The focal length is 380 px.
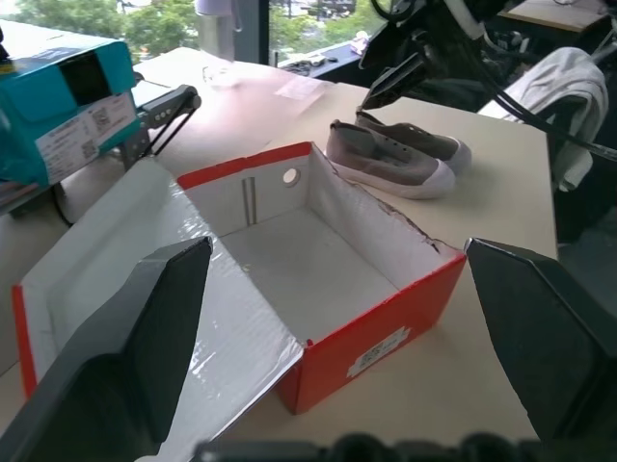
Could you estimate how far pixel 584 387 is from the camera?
62 millimetres

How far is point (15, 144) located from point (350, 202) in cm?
26.3

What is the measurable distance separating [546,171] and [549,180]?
0.021m

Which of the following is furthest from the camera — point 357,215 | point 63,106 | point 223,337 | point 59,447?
point 357,215

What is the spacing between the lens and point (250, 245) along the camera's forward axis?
37.0cm

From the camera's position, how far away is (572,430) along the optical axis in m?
0.064

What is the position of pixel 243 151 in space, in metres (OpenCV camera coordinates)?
(-0.086, -0.105, 0.509)

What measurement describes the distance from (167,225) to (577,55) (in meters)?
0.976

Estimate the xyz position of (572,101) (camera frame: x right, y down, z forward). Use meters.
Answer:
(0.536, -0.261, 0.765)

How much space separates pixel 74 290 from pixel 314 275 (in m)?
0.201

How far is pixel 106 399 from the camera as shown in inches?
2.43

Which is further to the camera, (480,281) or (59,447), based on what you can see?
(480,281)

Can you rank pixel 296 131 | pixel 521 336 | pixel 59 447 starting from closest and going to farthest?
pixel 59 447, pixel 521 336, pixel 296 131

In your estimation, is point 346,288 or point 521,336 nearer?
point 521,336

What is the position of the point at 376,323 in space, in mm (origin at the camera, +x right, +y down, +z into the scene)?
(43, 60, 243)

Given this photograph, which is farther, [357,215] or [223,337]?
[357,215]

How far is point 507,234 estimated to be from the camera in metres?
0.416

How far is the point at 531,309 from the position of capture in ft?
0.249

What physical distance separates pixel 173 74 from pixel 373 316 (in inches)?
25.20

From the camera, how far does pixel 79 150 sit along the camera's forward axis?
0.997ft

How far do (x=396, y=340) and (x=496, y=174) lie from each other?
33.0 centimetres

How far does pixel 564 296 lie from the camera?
0.226ft

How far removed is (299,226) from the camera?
15.63 inches
